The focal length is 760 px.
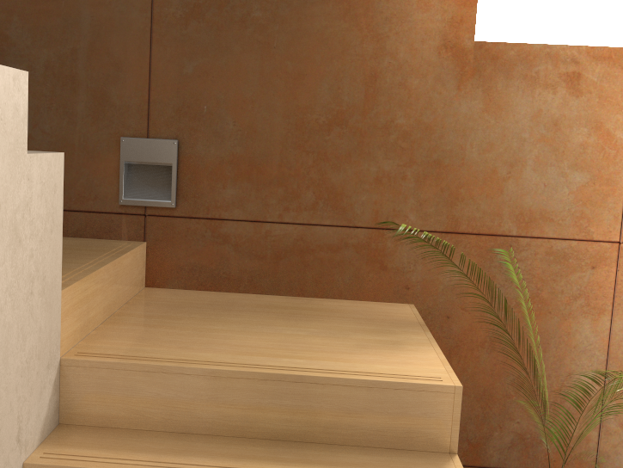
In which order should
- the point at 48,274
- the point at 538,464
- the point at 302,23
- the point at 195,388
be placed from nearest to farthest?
the point at 48,274, the point at 195,388, the point at 302,23, the point at 538,464

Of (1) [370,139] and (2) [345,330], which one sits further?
(1) [370,139]

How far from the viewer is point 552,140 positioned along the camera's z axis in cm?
289

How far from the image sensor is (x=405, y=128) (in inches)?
114

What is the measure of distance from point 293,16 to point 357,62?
11.6 inches

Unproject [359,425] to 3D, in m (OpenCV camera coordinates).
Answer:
(0.12, 0.50, 1.99)

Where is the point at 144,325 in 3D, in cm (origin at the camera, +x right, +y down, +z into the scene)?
(-52, 29, 237)

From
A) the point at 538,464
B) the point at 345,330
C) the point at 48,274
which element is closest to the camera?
the point at 48,274

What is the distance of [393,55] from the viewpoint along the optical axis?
2857 mm

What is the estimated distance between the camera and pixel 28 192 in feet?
5.53

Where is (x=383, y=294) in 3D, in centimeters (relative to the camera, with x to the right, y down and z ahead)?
(28, 23, 296)

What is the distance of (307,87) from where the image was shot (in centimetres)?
287

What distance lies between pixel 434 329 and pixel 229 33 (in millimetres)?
1375

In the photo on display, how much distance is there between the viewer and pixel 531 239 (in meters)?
2.94

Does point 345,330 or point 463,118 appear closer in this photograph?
point 345,330

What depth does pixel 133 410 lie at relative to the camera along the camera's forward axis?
1991mm

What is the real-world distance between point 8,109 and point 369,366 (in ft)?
3.75

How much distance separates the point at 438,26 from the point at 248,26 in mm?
704

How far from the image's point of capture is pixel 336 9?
2.84 metres

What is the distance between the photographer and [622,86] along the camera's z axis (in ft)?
9.40

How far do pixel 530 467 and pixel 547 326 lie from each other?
1.85ft

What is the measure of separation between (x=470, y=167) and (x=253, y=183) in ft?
2.69

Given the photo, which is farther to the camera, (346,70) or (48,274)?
(346,70)
